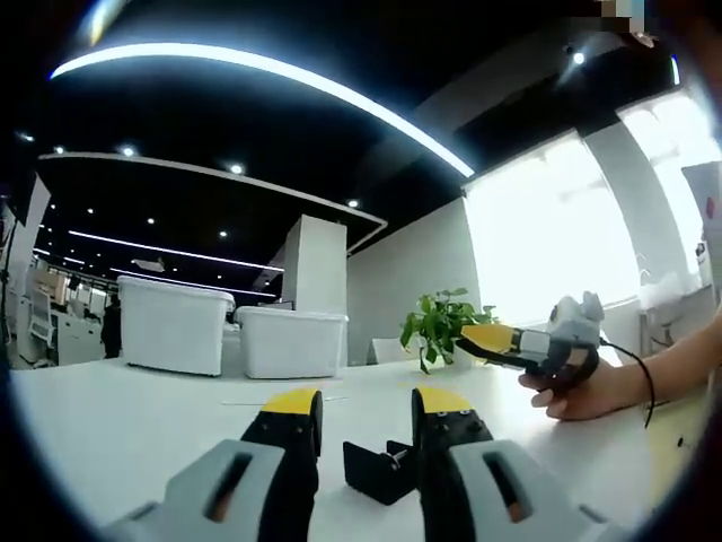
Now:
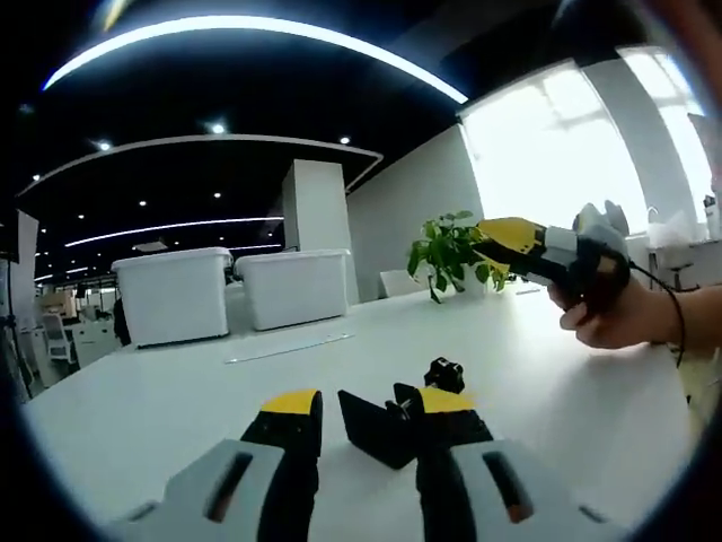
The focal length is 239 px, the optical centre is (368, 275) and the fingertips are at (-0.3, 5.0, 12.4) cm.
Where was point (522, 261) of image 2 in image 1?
[499, 357]
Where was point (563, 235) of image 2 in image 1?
[537, 338]
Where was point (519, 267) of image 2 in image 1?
[496, 360]
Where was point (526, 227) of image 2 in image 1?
[504, 332]
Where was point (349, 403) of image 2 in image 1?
[347, 450]
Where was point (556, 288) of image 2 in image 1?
[529, 376]
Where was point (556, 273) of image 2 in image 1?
[530, 367]
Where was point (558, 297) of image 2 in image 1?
[531, 382]
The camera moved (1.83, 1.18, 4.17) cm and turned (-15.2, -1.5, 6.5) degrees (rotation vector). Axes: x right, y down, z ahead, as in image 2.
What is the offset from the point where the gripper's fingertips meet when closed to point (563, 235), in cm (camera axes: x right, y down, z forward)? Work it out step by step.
In image 1: (537, 338)
Lens distortion: too large to triangulate
Depth by eye: about 15.9 cm
Right of the camera: about 17.6 cm
Down from the camera: about -3.6 cm
From the fingertips = (right, down, depth) - fingertips = (17.6, -3.6, 15.9) - (-0.3, 5.0, 12.4) = (17.9, -8.6, 3.5) cm
Would the fingertips close on that exact spot? no
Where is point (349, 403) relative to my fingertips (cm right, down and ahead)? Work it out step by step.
In image 1: (347, 450)
Lens distortion: too large to triangulate
Depth by eye: about 13.2 cm
Right of the camera: about -1.2 cm
Down from the camera: about 7.9 cm
From the fingertips = (right, down, depth) - fingertips = (-1.2, 7.9, 13.2) - (-0.3, 5.0, 12.4) = (-0.9, 2.9, 0.8) cm
Would the fingertips close on that exact spot? no
